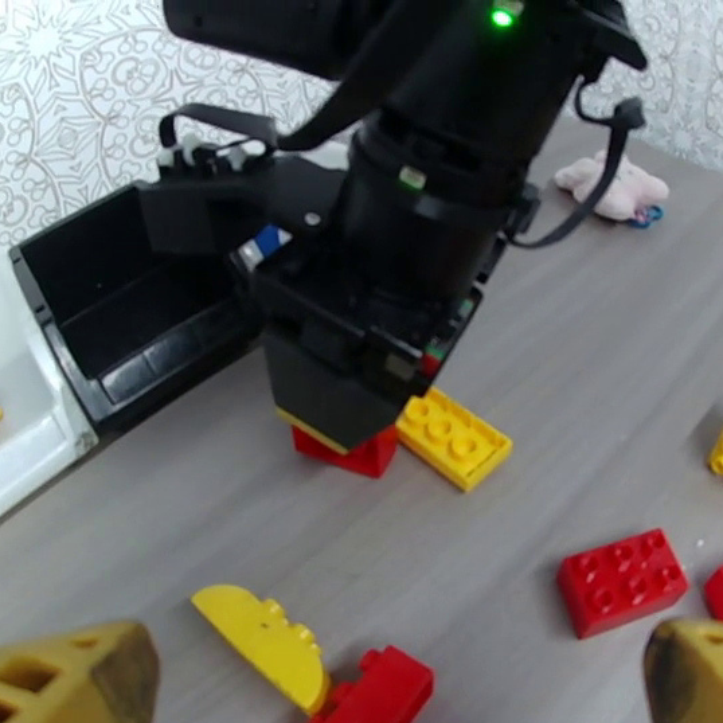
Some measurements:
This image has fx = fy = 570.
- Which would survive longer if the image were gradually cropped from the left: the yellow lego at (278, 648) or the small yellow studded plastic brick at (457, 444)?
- The small yellow studded plastic brick.
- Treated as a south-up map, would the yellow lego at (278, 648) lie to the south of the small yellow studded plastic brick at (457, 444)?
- No.
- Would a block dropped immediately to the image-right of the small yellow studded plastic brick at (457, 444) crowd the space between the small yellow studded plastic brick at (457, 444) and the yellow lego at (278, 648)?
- No.
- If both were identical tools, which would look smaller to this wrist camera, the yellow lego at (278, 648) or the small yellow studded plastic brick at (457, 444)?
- The small yellow studded plastic brick.
